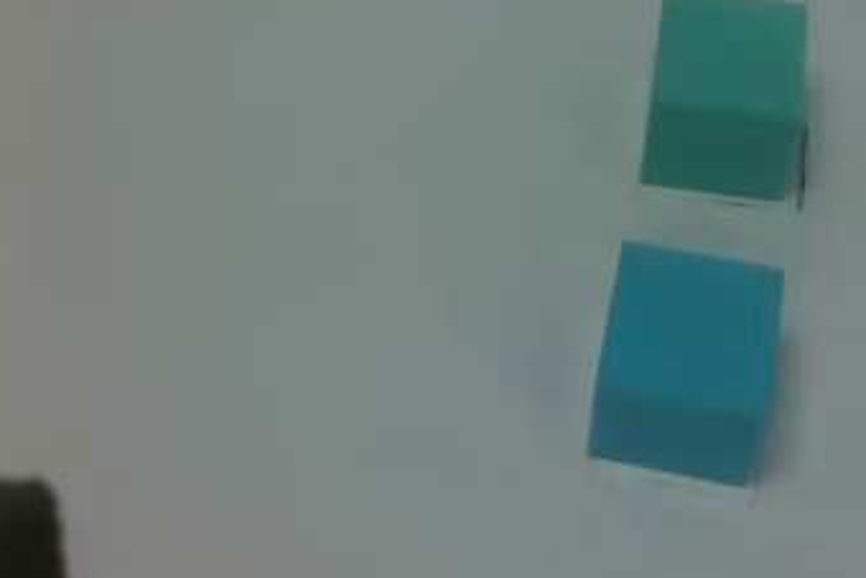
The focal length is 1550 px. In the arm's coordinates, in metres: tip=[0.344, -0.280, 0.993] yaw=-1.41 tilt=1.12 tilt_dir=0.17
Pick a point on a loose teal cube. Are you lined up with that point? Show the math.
Loose teal cube: at (727, 95)
Where the gripper would land if it went straight down: below the image
Error right in the image ≈ 0.062 m
Error up in the image ≈ 0.222 m
Image right, in the arm's axes = (cos(yaw), sin(yaw)) = (cos(-1.41), sin(-1.41)) = (0.160, -0.987)
Image up, in the arm's axes = (-sin(yaw), cos(yaw)) = (0.987, 0.160)
Move = error right × image right + error up × image up = 0.062 × (0.160, -0.987) + 0.222 × (0.987, 0.160) = (0.229, -0.026) m
Target = tip + move = (0.344, -0.280) + (0.229, -0.026) = (0.573, -0.306) m
Length of the move = √(0.229² + (-0.026)²) = 0.230 m
Lined up (within 0.02 m)? 0.230 ≥ 0.02, so no
